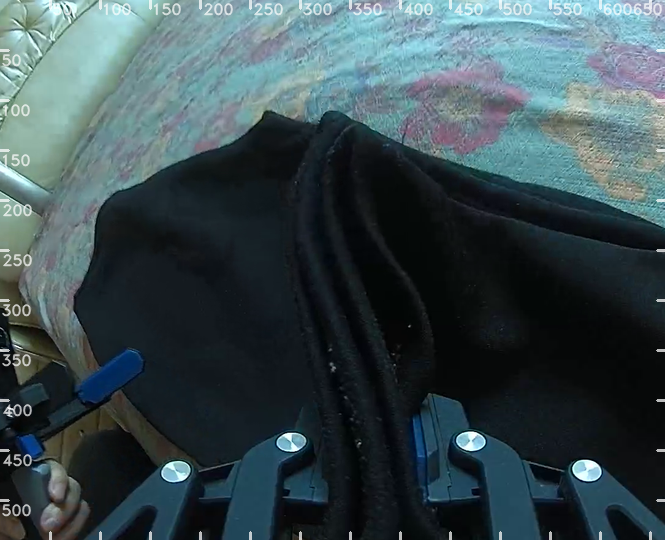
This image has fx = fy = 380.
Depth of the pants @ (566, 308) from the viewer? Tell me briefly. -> Around 12.1 centimeters.
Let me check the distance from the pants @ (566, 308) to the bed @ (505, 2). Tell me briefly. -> I'd say 23.7 centimeters.
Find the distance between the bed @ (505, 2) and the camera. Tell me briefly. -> It's roughly 20.6 centimeters from the lens.
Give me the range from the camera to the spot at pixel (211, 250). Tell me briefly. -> 28.0 centimeters from the camera.
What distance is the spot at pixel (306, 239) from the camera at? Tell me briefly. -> Depth: 10.3 centimeters.
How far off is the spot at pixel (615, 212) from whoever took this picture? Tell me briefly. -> 13.2 centimeters.
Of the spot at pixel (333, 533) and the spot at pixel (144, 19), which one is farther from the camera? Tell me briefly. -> I'd go with the spot at pixel (144, 19).
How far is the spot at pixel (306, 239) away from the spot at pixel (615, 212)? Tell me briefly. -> Straight line: 13.8 centimeters.
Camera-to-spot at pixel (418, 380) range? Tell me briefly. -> It's about 9.3 centimeters away.
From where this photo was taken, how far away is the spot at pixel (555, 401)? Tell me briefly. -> It's 11.3 centimeters away.
